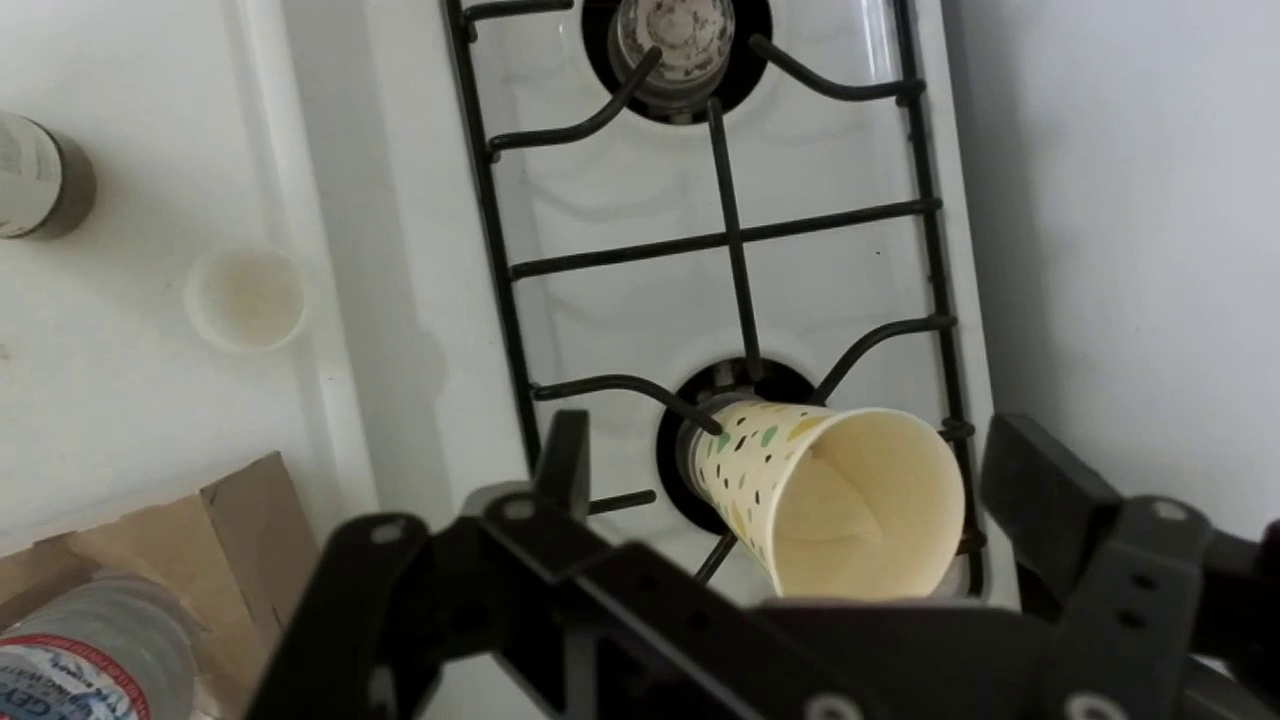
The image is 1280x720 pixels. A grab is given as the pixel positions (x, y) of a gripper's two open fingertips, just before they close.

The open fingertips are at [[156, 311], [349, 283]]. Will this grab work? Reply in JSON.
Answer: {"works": true}

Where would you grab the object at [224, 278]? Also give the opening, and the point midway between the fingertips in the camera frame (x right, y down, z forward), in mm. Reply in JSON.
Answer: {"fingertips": [[136, 276], [358, 335]], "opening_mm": 89, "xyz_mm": [-164, -23, 306]}

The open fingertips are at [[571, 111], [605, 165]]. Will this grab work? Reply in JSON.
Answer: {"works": true}

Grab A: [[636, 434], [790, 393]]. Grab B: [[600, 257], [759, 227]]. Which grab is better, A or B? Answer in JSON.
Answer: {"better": "B", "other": "slips"}

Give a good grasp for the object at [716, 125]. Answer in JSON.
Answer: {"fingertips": [[617, 235], [747, 242]]}

